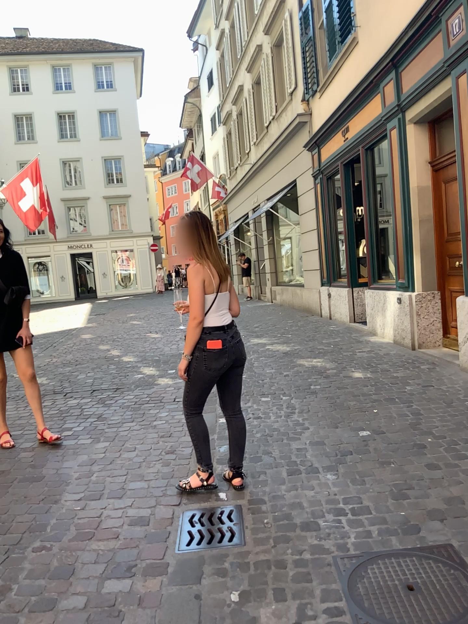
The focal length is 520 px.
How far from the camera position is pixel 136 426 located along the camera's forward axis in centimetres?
411

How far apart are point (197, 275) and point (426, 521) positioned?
165 centimetres

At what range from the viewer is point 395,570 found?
81.5 inches

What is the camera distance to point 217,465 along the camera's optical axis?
10.6 feet

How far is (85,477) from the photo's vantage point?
321 cm

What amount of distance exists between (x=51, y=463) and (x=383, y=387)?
2840mm

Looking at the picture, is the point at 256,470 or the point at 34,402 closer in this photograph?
the point at 256,470

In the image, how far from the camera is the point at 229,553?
2299 mm

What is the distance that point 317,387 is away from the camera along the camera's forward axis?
4.89 meters

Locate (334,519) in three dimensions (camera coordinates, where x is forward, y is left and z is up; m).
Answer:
(2.50, -0.48, -1.01)

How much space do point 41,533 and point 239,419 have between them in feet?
3.79

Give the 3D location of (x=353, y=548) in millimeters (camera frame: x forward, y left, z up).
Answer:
(2246, -512, -1031)

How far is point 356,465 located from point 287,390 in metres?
1.84

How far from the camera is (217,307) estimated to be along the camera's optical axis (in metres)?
2.77

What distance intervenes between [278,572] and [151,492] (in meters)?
1.05

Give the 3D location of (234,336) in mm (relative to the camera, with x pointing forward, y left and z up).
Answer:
(2879, 5, -145)

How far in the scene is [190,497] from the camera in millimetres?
2846

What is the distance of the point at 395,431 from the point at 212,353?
1.58 meters

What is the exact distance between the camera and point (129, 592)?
6.78 feet
